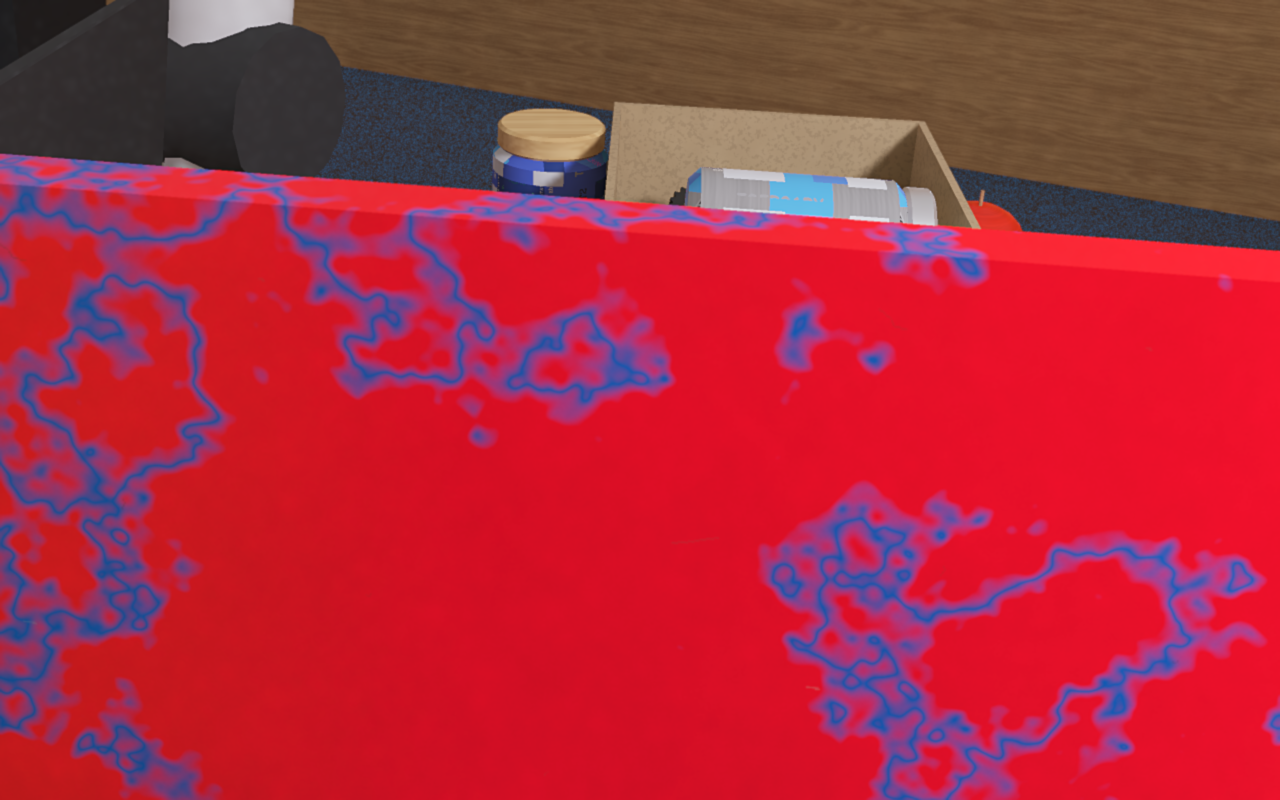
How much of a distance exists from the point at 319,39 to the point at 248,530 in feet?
2.09

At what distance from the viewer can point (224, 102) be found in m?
0.92

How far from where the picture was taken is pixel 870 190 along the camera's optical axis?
2.641 feet

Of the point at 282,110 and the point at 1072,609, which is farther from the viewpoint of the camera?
the point at 282,110

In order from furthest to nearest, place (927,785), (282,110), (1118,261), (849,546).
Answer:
(282,110)
(927,785)
(849,546)
(1118,261)

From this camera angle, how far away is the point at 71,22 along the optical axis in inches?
125.91

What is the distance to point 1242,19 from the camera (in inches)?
130.54

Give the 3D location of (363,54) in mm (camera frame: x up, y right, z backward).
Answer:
(899, -720, -4099)

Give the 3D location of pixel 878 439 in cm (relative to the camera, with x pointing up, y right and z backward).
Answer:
(-0.9, 5.5, -36.5)

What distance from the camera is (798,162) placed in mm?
1023

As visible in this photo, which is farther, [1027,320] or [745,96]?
[745,96]

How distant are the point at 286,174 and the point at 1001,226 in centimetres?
45.9

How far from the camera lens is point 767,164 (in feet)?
3.36

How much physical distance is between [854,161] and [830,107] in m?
2.76

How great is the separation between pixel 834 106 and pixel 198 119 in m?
2.92

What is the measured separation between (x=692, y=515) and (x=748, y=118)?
669 millimetres

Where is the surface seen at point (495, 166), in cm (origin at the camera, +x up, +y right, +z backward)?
(14.4, -8.9, -97.1)

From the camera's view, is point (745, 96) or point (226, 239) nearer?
point (226, 239)

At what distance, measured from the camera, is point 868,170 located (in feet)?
3.36

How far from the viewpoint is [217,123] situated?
92.3cm

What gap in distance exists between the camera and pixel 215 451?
377 mm

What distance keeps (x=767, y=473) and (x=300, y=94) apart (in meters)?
0.67

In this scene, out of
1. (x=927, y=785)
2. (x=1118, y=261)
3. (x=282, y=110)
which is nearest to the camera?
(x=1118, y=261)
